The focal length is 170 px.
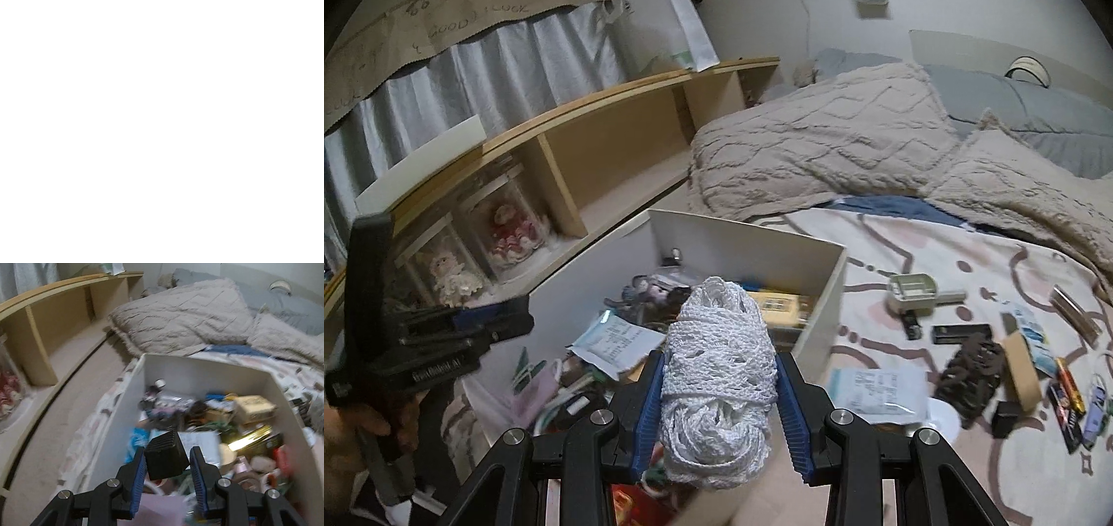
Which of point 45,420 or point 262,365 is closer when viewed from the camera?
point 45,420

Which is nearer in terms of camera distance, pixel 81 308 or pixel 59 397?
pixel 59 397

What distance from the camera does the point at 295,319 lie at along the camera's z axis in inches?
26.27

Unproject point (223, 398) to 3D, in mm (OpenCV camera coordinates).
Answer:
(124, 7, 320)

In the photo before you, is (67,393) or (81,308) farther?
(81,308)

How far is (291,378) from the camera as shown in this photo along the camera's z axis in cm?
42.5

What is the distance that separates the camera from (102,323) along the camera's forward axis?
835 mm

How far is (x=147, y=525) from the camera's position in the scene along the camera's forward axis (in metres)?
0.132

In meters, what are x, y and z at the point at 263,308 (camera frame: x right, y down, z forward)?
(0.549, -0.497, 0.702)

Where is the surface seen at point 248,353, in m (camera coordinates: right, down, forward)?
(0.312, -0.156, 0.534)

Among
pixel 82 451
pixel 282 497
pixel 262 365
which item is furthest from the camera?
pixel 262 365

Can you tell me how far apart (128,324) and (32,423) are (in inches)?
16.78

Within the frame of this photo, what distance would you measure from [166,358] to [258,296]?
0.831 meters

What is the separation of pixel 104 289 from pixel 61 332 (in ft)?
1.242

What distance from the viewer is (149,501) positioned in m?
0.155

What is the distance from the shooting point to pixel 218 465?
18.2 centimetres

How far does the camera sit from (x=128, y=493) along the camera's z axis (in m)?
0.069

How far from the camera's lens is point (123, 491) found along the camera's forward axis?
70 mm

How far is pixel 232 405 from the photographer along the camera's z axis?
10.88 inches

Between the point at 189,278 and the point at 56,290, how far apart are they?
0.660 metres

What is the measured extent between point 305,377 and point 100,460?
63.8cm

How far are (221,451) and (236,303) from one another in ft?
2.424

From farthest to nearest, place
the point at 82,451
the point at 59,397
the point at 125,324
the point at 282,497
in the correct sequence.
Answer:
the point at 125,324 → the point at 59,397 → the point at 82,451 → the point at 282,497
